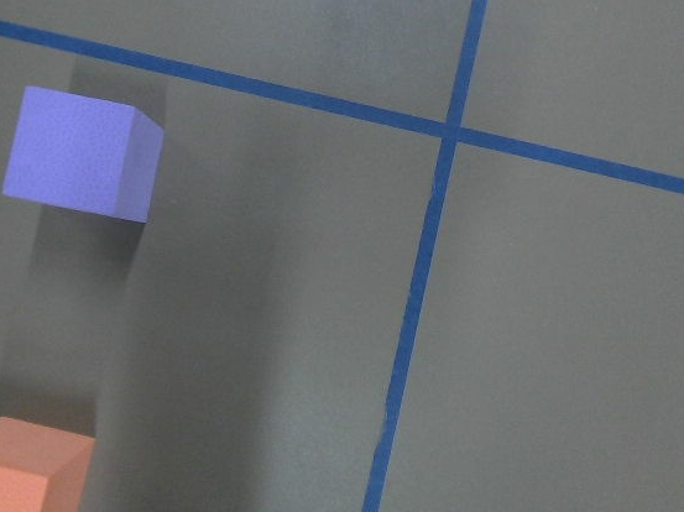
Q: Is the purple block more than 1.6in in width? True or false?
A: true
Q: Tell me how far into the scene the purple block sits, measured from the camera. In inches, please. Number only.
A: 12.1
